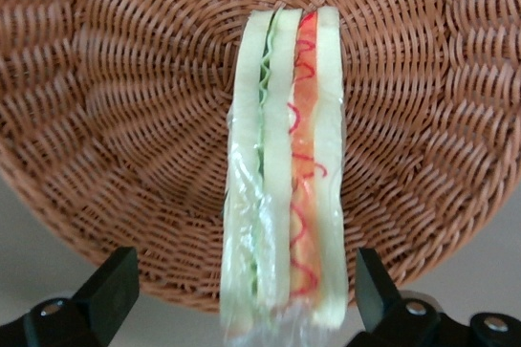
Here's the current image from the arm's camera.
1. Are the gripper fingertips closer than 200 millimeters to the round reddish-brown wicker basket located at (102, 83)? Write 1 for yes and 0 for no.
1
